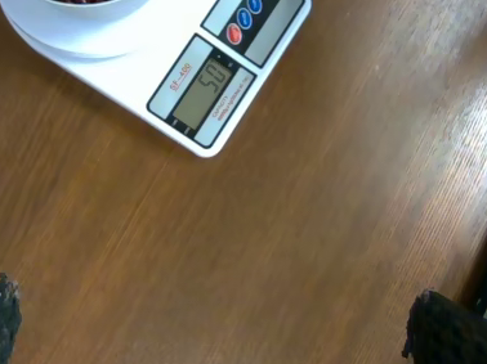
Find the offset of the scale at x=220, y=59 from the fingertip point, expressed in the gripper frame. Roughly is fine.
0 mm to the right, 4 mm up and 242 mm forward
